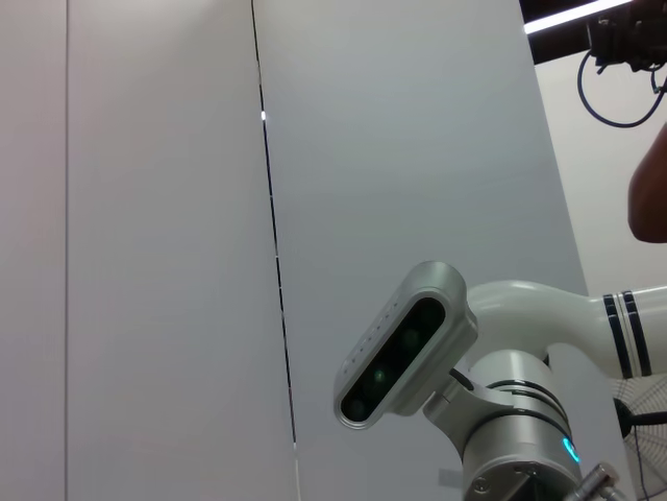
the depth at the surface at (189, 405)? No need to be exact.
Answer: Looking through the camera, the surface at (189, 405) is about 0.68 meters away.
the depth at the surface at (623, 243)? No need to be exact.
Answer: Looking through the camera, the surface at (623, 243) is about 2.23 meters away.
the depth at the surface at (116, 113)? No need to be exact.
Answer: Looking through the camera, the surface at (116, 113) is about 0.69 meters away.
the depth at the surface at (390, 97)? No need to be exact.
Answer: Looking through the camera, the surface at (390, 97) is about 0.93 meters away.
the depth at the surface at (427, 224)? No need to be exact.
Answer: Looking through the camera, the surface at (427, 224) is about 0.86 meters away.
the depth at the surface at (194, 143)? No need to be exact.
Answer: Looking through the camera, the surface at (194, 143) is about 0.81 meters away.
